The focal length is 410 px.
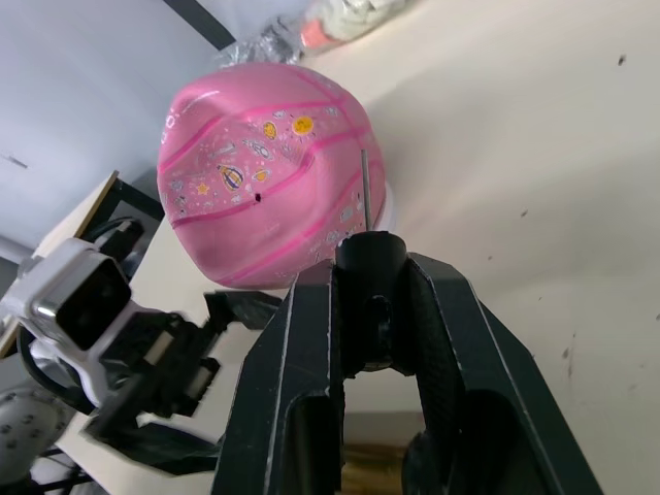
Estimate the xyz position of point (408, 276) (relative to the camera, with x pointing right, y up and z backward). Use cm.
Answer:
(1.8, -0.7, -9.3)

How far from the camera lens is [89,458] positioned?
483 millimetres

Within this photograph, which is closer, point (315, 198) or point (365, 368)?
point (365, 368)

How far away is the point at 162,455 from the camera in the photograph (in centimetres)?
18.4

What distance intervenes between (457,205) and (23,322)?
0.26 metres

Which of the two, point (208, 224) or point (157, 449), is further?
point (208, 224)

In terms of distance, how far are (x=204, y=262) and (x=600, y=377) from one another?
255mm

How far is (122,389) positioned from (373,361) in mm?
192

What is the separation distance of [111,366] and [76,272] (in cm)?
5.7

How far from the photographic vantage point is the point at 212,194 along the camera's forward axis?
1.018ft

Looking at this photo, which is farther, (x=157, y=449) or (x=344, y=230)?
(x=344, y=230)

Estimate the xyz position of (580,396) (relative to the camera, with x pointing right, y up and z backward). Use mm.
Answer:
(106, -64, -168)

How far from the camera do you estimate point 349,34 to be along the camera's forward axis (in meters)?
0.55

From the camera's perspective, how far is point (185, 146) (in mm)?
292

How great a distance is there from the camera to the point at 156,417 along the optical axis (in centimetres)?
22.5

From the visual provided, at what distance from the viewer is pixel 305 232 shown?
0.807 ft

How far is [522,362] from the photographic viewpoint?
0.06m

